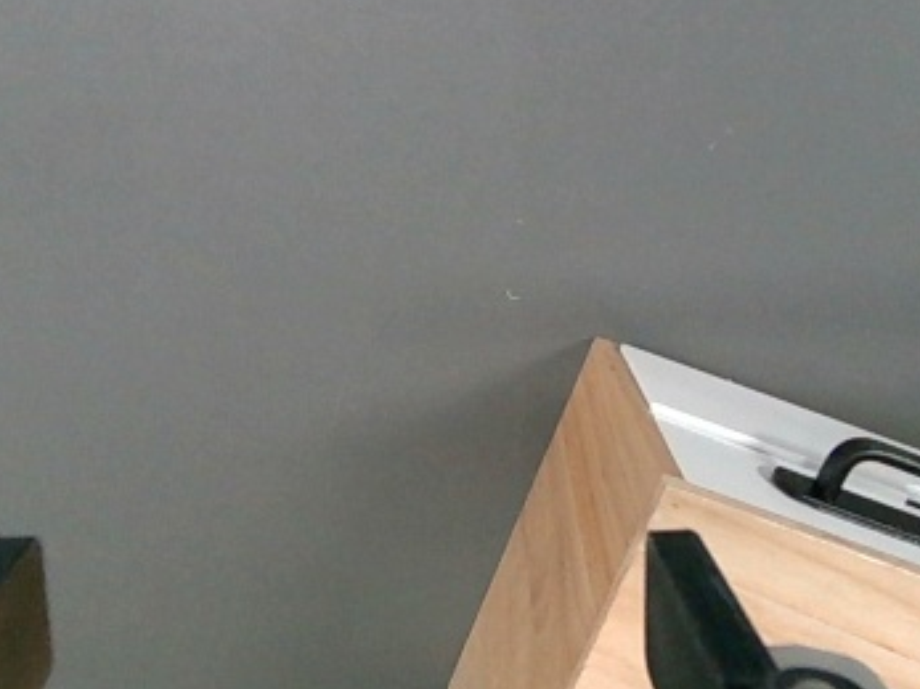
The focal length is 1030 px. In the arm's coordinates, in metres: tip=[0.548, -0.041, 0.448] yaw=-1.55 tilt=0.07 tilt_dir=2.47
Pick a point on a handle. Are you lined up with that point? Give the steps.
Handle: at (857, 451)
Spot straight below the gripper: (430, 209)
Error right in the picture ≈ 0.196 m
Error up in the picture ≈ -0.093 m
Picture right, in the arm's axes = (cos(yaw), sin(yaw)) = (cos(-1.55), sin(-1.55)) = (0.021, -1.000)
Picture up, in the arm's axes = (-sin(yaw), cos(yaw)) = (1.000, 0.021)
Move = error right × picture right + error up × picture up = 0.196 × (0.021, -1.000) + (-0.093) × (1.000, 0.021) = (-0.089, -0.198) m
Goal = tip + move = (0.548, -0.041) + (-0.089, -0.198) = (0.459, -0.239) m
Distance to move = √((-0.089)² + (-0.198)²) = 0.217 m
Lined up (within 0.02 m)? 0.217 ≥ 0.02, so no
